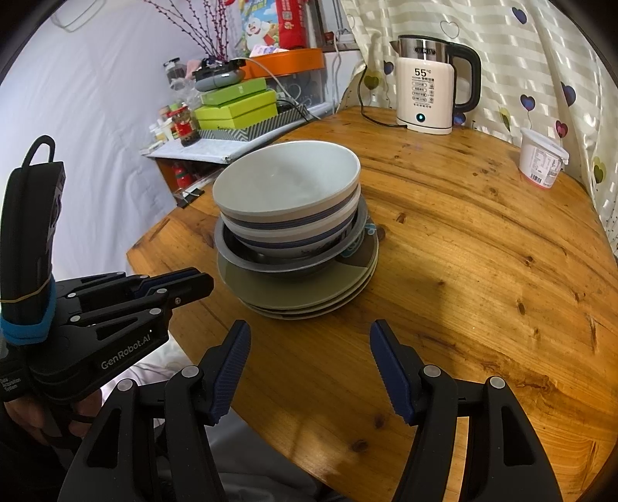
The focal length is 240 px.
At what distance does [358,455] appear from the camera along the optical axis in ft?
0.39

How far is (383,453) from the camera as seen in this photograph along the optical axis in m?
0.12

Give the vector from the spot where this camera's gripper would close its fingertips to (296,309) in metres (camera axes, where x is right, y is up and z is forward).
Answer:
(-0.010, 0.001, 0.045)

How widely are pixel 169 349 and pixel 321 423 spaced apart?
47.6 centimetres

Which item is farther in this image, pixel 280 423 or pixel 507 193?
pixel 507 193

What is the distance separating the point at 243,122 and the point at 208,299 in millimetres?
501

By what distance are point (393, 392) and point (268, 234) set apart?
11.2cm

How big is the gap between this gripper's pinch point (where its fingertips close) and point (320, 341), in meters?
0.06

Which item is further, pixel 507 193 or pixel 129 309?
pixel 507 193

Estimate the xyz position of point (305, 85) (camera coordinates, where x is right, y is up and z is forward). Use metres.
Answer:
(-0.011, 0.582, 0.626)

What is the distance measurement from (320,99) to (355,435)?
0.90m

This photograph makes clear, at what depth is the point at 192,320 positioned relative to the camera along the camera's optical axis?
213mm

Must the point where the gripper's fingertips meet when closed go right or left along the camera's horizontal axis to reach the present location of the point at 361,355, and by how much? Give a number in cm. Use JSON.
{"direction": "right", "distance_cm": 3.9}

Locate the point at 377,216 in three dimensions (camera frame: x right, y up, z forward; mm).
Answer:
(81, 54, 268)

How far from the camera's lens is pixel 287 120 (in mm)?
574

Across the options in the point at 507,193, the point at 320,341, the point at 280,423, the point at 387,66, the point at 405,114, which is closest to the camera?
the point at 280,423

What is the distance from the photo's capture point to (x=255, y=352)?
18.3 centimetres

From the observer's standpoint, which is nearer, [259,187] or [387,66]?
[259,187]

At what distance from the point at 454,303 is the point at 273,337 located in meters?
0.16

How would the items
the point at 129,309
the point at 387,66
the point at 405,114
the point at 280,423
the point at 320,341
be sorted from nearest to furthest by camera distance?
the point at 129,309 < the point at 280,423 < the point at 320,341 < the point at 405,114 < the point at 387,66

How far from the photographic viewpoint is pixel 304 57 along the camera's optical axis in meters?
0.52

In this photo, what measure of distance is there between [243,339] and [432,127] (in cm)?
55.7

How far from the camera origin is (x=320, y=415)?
143mm

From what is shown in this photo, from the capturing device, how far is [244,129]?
49.7 centimetres

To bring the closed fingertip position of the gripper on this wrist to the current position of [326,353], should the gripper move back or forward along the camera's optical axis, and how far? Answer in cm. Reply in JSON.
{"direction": "forward", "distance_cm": 4.6}

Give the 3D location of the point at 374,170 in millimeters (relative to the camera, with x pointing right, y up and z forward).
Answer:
(102, 142, 338)

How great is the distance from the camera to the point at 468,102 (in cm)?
35.8
